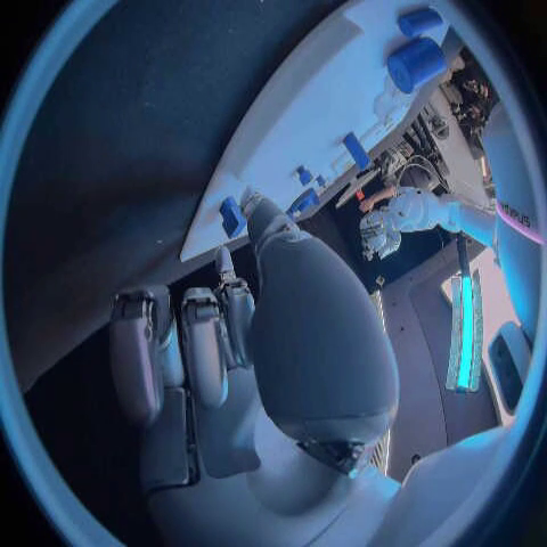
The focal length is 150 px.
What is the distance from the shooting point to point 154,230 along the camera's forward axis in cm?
10.5

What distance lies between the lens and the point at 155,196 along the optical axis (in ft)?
0.271

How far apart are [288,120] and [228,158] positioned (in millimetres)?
47

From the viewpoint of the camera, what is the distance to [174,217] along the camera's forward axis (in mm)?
113

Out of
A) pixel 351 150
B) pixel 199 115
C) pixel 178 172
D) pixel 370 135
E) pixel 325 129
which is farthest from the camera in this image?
pixel 370 135

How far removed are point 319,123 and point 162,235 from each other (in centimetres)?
15.4

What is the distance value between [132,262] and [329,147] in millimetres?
223

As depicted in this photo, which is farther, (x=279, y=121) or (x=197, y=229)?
(x=197, y=229)

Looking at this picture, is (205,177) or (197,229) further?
(197,229)

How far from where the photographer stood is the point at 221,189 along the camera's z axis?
0.388ft

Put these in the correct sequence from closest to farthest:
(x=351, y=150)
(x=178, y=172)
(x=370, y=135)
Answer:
(x=178, y=172), (x=351, y=150), (x=370, y=135)

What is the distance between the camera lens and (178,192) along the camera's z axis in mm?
96

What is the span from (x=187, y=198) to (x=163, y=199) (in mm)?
21

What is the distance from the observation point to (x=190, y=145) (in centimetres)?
7.3

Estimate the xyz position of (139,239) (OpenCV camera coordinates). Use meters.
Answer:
(-0.108, -0.022, 0.098)

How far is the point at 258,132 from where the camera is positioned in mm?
81

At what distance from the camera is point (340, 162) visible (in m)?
0.232

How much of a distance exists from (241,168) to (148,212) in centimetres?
7.2

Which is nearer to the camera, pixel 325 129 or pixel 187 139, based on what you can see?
pixel 187 139

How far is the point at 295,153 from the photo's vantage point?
11.6 cm

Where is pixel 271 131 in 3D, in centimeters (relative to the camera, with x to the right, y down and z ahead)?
(0.1, -7.0, 7.9)

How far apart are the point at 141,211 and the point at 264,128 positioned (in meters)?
0.094

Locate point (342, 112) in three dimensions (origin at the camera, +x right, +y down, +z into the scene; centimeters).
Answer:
(6.1, -11.0, 9.4)
